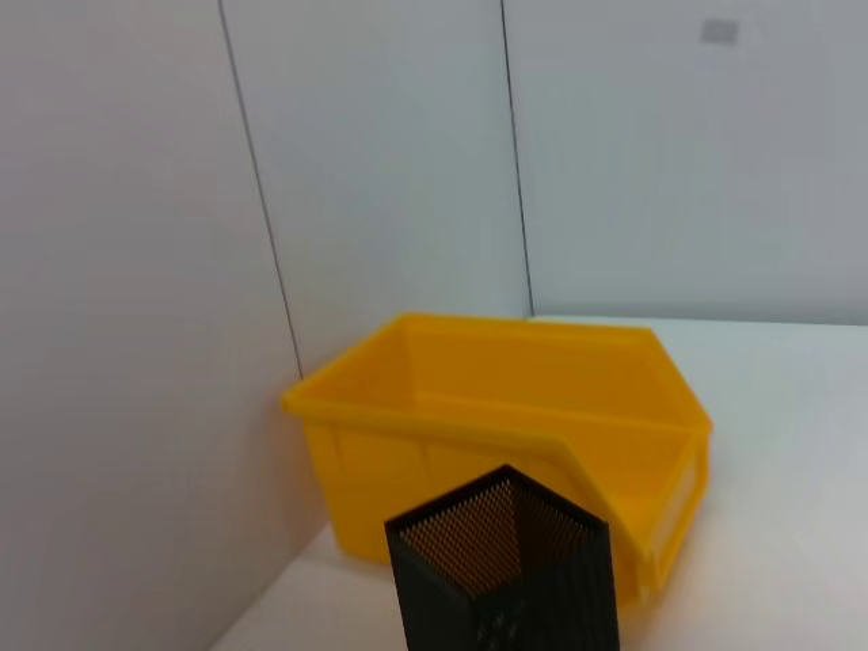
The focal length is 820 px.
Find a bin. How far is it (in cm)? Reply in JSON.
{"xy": [438, 400], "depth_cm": 58.9}
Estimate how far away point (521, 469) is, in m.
0.420
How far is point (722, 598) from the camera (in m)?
0.456
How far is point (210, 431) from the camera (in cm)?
46.7
